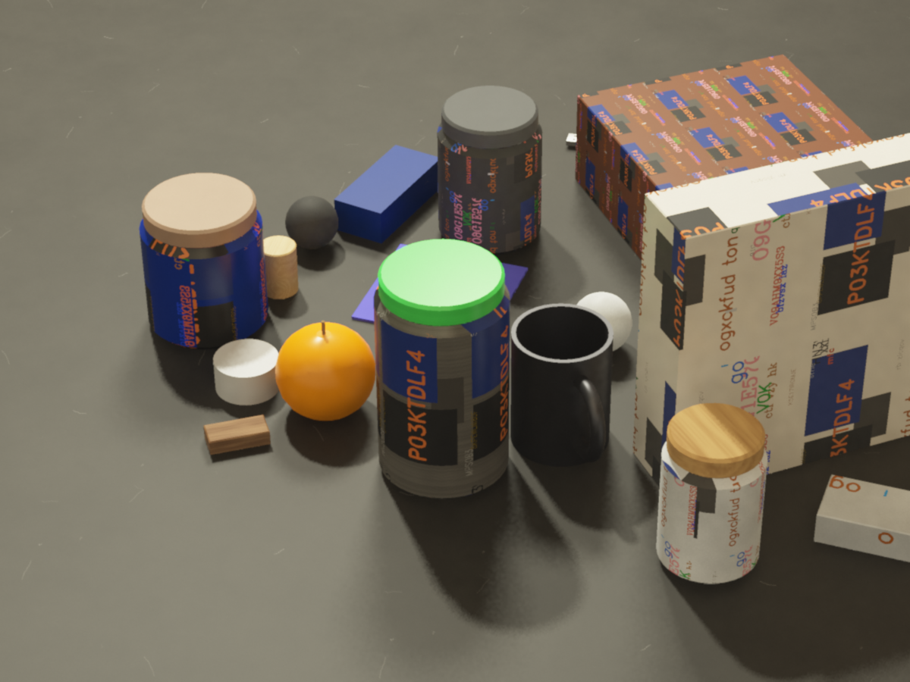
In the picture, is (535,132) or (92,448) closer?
(92,448)

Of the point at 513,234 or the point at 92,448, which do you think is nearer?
the point at 92,448

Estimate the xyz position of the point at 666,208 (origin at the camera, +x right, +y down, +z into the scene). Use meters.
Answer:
(0.128, -0.080, 1.406)

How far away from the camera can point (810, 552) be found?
1.455m

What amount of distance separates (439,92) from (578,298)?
0.322 m

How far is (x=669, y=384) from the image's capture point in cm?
145.2

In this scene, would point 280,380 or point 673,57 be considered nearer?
point 280,380

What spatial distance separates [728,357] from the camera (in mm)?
1446

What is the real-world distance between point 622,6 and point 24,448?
0.766 metres

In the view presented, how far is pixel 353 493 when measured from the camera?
150.6 cm

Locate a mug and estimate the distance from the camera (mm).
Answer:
(560,390), 1490 mm

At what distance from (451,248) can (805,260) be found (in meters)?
0.221

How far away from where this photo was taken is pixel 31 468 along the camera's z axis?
153.0cm

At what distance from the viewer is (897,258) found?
4.775ft

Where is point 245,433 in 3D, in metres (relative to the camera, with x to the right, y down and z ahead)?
(-0.139, 0.062, 1.540)

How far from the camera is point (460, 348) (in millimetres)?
1425

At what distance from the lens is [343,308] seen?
1.678 metres

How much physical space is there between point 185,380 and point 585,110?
385 millimetres
